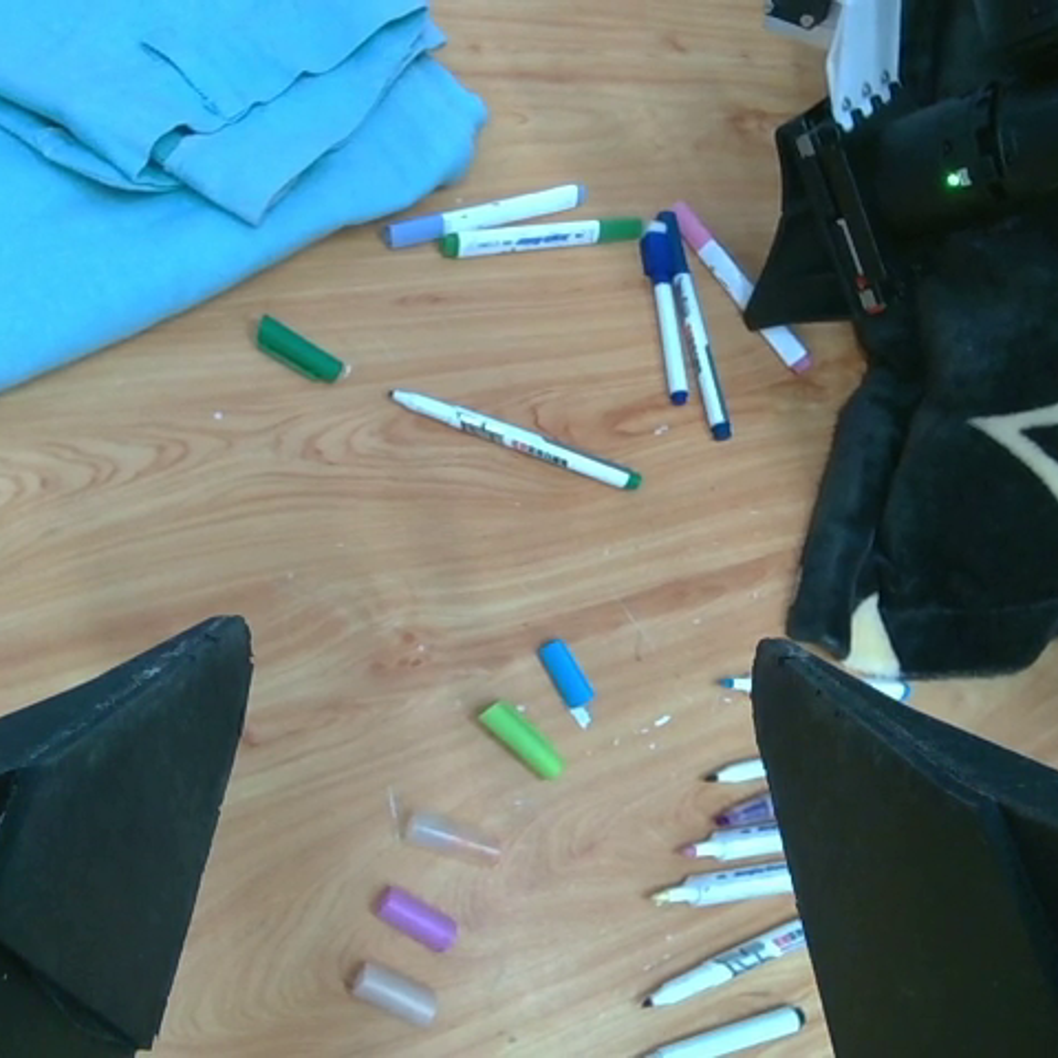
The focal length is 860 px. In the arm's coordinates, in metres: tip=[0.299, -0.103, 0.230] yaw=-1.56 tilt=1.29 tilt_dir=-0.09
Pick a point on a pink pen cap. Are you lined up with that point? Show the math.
Pink pen cap: at (406, 913)
Where the gripper would land if it went straight down: (326, 782)
Error right in the image ~ 0.033 m
Error up in the image ~ -0.048 m
Image right, in the arm's axes = (cos(yaw), sin(yaw)) = (cos(-1.56), sin(-1.56)) = (0.011, -1.000)
Image up, in the arm's axes = (-sin(yaw), cos(yaw)) = (1.000, 0.011)
Move = error right * image right + error up * image up = 0.033 * (0.011, -1.000) + (-0.048) * (1.000, 0.011) = (-0.048, -0.034) m
New position = tip + move = (0.299, -0.103) + (-0.048, -0.034) = (0.251, -0.137) m
Distance to move = sqrt((-0.048)**2 + (-0.034)**2) = 0.059 m
Lined up (within 0.02 m)? 0.059 >= 0.02, so no
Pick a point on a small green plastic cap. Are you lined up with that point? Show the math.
Small green plastic cap: at (499, 717)
Where the gripper would land if it went straight down: (326, 782)
Error right in the image ~ 0.068 m
Error up in the image ~ 0.029 m
Image right, in the arm's axes = (cos(yaw), sin(yaw)) = (cos(-1.56), sin(-1.56)) = (0.011, -1.000)
Image up, in the arm's axes = (-sin(yaw), cos(yaw)) = (1.000, 0.011)
Move = error right * image right + error up * image up = 0.068 * (0.011, -1.000) + 0.029 * (1.000, 0.011) = (0.030, -0.068) m
New position = tip + move = (0.299, -0.103) + (0.030, -0.068) = (0.329, -0.171) m
Distance to move = sqrt(0.030**2 + (-0.068)**2) = 0.074 m
Lined up (within 0.02 m)? 0.074 >= 0.02, so no
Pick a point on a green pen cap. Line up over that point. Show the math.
Green pen cap: at (278, 340)
Where the gripper would land if it went straight down: (326, 782)
Error right in the image ~ -0.043 m
Error up in the image ~ 0.187 m
Image right, in the arm's axes = (cos(yaw), sin(yaw)) = (cos(-1.56), sin(-1.56)) = (0.011, -1.000)
Image up, in the arm's axes = (-sin(yaw), cos(yaw)) = (1.000, 0.011)
Move = error right * image right + error up * image up = -0.043 * (0.011, -1.000) + 0.187 * (1.000, 0.011) = (0.187, 0.045) m
New position = tip + move = (0.299, -0.103) + (0.187, 0.045) = (0.486, -0.058) m
Distance to move = sqrt(0.187**2 + 0.045**2) = 0.192 m
Lined up to begin with (within 0.02 m)? 0.192 >= 0.02, so no
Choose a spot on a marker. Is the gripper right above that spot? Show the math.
Marker: at (455, 417)
Where the gripper would land if it went straight down: (326, 782)
Error right in the image ~ 0.042 m
Error up in the image ~ 0.168 m
Image right, in the arm's axes = (cos(yaw), sin(yaw)) = (cos(-1.56), sin(-1.56)) = (0.011, -1.000)
Image up, in the arm's axes = (-sin(yaw), cos(yaw)) = (1.000, 0.011)
Move = error right * image right + error up * image up = 0.042 * (0.011, -1.000) + 0.168 * (1.000, 0.011) = (0.168, -0.040) m
New position = tip + move = (0.299, -0.103) + (0.168, -0.040) = (0.467, -0.143) m
Distance to move = sqrt(0.168**2 + (-0.040)**2) = 0.173 m
Lined up (within 0.02 m)? 0.173 >= 0.02, so no
